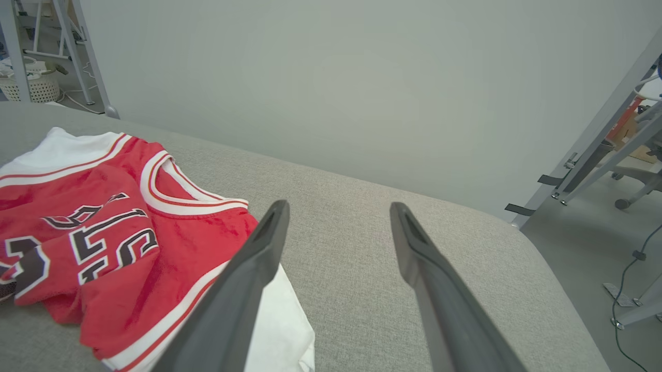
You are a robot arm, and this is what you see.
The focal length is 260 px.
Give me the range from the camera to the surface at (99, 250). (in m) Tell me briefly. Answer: Looks like 0.199 m.
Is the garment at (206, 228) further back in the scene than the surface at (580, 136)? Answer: nope
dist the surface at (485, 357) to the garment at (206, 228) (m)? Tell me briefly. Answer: Straight line: 0.275 m.
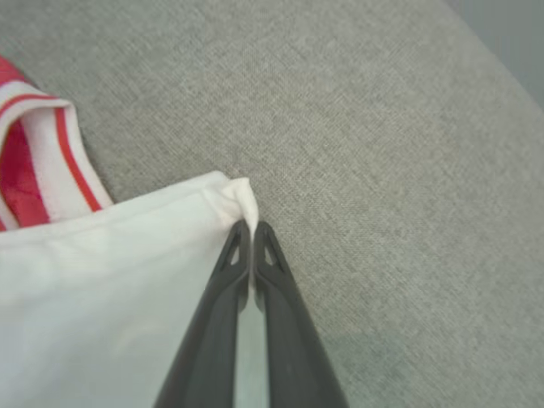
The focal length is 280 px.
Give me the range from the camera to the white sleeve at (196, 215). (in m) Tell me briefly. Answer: Looks like 0.103 m.
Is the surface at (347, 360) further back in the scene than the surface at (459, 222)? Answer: nope
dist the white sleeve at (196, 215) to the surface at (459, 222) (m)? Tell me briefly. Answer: Straight line: 0.125 m.
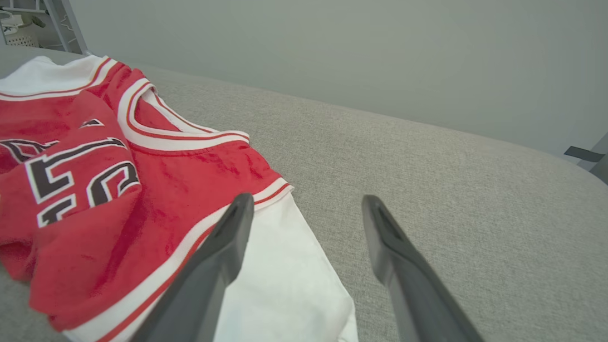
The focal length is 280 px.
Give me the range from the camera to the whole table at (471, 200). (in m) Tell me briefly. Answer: Looks like 0.251 m.
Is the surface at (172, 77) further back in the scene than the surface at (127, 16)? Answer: nope
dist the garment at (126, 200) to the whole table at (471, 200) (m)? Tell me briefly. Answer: Straight line: 0.275 m.
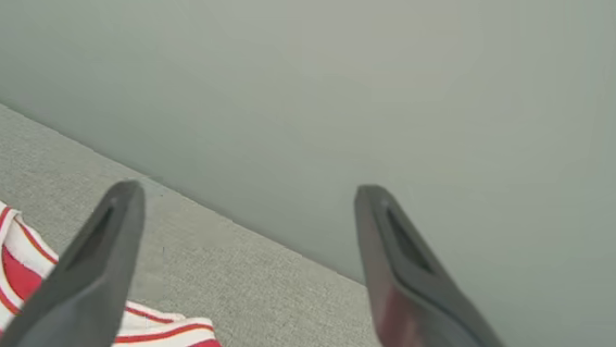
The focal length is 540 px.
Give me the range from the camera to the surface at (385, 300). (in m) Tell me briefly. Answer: Looks like 0.089 m.
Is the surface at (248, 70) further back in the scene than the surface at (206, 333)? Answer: yep
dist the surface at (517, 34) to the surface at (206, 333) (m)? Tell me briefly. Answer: Straight line: 0.329 m.
